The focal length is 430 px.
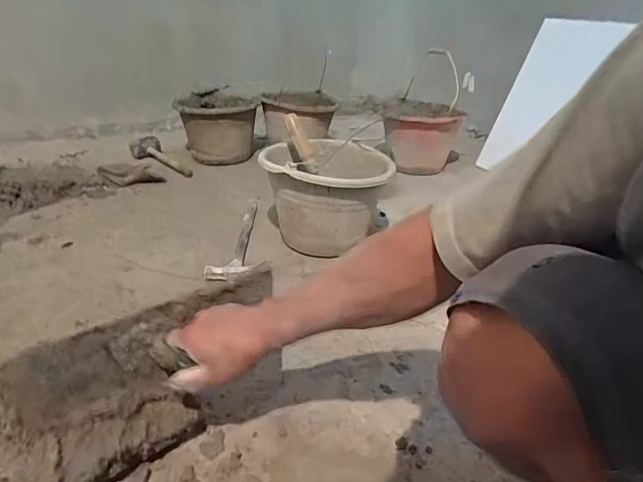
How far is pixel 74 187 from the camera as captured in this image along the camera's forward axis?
1.22m

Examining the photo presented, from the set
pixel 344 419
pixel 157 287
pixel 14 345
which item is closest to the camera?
pixel 344 419

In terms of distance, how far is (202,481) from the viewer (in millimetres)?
495

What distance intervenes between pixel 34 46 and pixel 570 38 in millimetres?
1664

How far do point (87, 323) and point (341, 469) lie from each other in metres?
0.49

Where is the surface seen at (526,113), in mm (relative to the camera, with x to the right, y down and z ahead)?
(708, -442, 1483)

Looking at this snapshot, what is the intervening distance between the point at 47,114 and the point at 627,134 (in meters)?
1.88

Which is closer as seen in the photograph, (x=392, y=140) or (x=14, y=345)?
(x=14, y=345)

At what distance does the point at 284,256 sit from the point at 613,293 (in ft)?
2.65

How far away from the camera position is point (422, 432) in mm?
571

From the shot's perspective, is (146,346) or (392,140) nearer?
(146,346)

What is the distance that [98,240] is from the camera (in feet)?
3.23

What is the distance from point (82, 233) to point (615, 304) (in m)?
1.07

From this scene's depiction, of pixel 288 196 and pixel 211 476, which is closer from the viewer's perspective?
pixel 211 476

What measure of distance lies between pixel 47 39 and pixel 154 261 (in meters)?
0.92

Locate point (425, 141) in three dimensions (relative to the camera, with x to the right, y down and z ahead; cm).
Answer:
(33.1, -31.7, 136.2)

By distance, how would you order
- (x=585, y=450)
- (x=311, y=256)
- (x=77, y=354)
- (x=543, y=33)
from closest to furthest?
(x=585, y=450) < (x=77, y=354) < (x=311, y=256) < (x=543, y=33)

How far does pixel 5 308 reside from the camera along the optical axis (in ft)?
2.47

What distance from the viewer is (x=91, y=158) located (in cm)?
148.1

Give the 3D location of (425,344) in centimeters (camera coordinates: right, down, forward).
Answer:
(17.1, 17.0, 70.7)

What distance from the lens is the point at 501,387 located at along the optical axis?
0.749 feet

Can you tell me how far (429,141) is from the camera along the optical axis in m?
1.37

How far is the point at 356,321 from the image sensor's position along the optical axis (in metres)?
0.41
